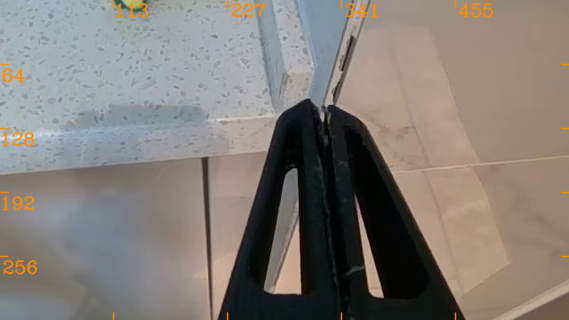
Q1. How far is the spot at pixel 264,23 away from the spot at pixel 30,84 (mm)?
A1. about 146 mm

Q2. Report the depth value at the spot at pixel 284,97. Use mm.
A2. about 336 mm

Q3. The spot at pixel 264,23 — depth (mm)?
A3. about 360 mm

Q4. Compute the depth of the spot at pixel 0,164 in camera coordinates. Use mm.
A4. about 336 mm

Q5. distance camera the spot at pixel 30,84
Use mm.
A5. about 335 mm

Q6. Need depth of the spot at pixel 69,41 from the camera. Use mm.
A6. about 352 mm

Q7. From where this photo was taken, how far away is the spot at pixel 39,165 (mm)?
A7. about 342 mm

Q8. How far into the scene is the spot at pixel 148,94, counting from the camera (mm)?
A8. about 344 mm

